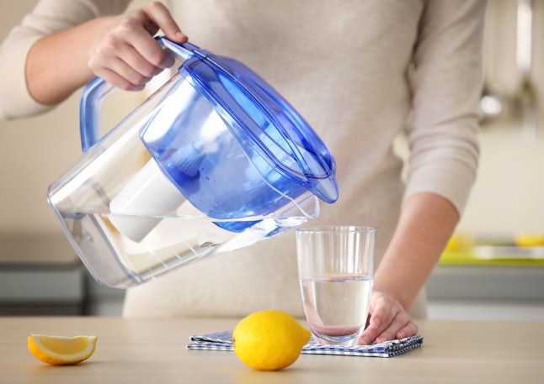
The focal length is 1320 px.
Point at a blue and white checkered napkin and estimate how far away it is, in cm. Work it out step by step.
Pixel: (315, 346)
Endpoints: (190, 341), (419, 346)
Size in pixels = √((419 − 190)² + (346 − 341)²) = 229 px
Real size ≈ 24.8 cm
Depth = focal length × real size / size in pixels = 1320 × 24.8 / 229 = 143.0 cm
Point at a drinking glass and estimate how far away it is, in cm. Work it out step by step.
Pixel: (336, 280)
Endpoints: (335, 226), (337, 344)
Size in pixels = √((337 − 335)² + (344 − 226)²) = 118 px
Real size ≈ 12.5 cm
Depth = focal length × real size / size in pixels = 1320 × 12.5 / 118 = 139.8 cm
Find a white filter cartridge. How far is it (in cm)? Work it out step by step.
Pixel: (144, 202)
Endpoints: (120, 231), (166, 176)
Size in pixels = √((166 − 120)² + (231 − 176)²) = 72 px
Real size ≈ 7.6 cm
Depth = focal length × real size / size in pixels = 1320 × 7.6 / 72 = 139.3 cm
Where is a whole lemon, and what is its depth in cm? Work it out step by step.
Pixel: (269, 339)
Endpoints: (233, 343), (309, 337)
Size in pixels = √((309 − 233)² + (343 − 337)²) = 76 px
Real size ≈ 7.6 cm
Depth = focal length × real size / size in pixels = 1320 × 7.6 / 76 = 132.0 cm
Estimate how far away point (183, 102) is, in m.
1.381
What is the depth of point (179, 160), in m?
1.372
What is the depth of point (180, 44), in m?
1.450
